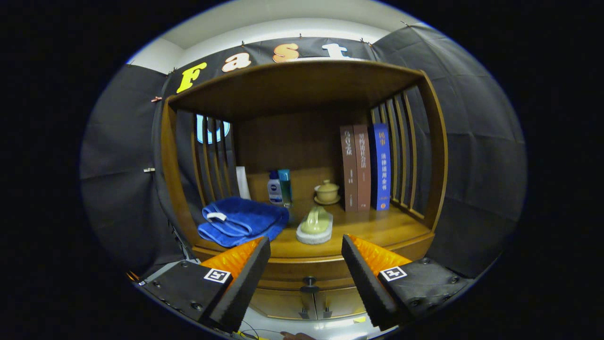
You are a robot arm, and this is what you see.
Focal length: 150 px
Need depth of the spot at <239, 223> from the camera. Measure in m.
0.283
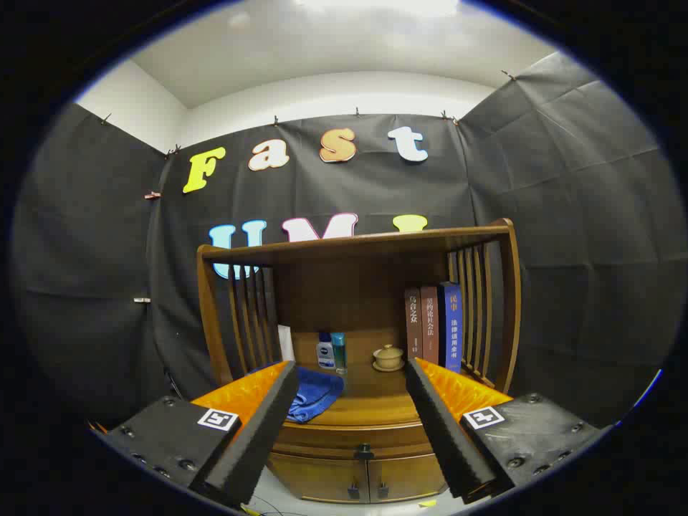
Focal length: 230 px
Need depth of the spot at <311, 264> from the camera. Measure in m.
0.701
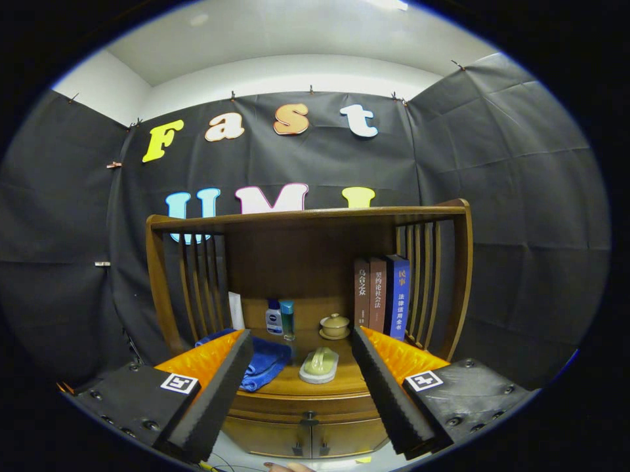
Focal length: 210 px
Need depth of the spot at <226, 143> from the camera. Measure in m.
1.015
